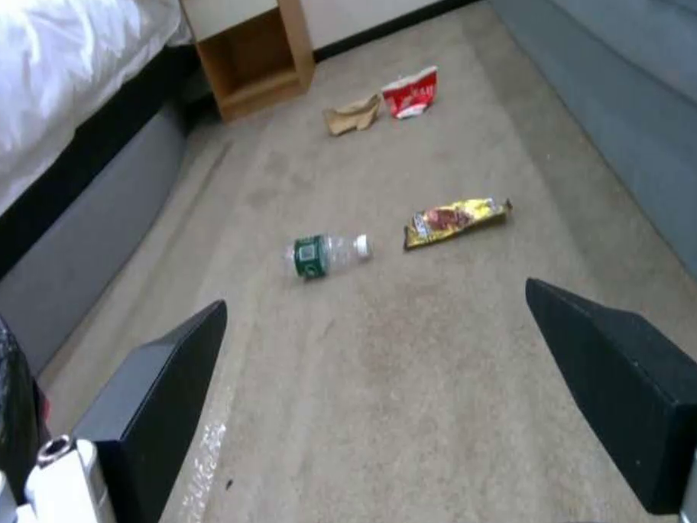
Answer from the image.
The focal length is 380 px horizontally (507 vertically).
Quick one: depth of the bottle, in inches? 30.1 inches.
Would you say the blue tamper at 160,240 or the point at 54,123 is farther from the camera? There isn't a blue tamper in this view.
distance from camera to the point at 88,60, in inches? 39.9 inches.
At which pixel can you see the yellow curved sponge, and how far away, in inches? I can't see the yellow curved sponge here.
